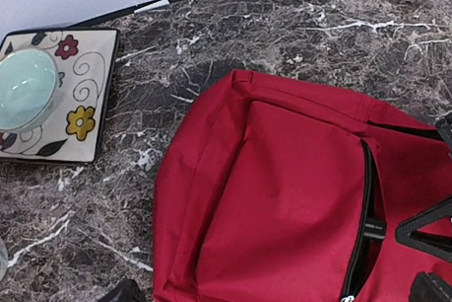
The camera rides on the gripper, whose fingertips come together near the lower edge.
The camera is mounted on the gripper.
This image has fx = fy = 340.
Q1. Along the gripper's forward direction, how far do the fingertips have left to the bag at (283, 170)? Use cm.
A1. About 24.5 centimetres along the axis.

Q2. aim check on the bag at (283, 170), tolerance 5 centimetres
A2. No.

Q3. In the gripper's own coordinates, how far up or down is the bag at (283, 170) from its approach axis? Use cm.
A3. It's 10.9 centimetres down.

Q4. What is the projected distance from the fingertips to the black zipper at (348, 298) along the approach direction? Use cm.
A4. Around 13.7 centimetres to go.

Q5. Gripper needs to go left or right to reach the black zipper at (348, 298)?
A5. From what I can see, right.

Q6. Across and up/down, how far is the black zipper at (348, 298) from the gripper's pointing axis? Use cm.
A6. Go 7.1 centimetres right and 19.4 centimetres down.

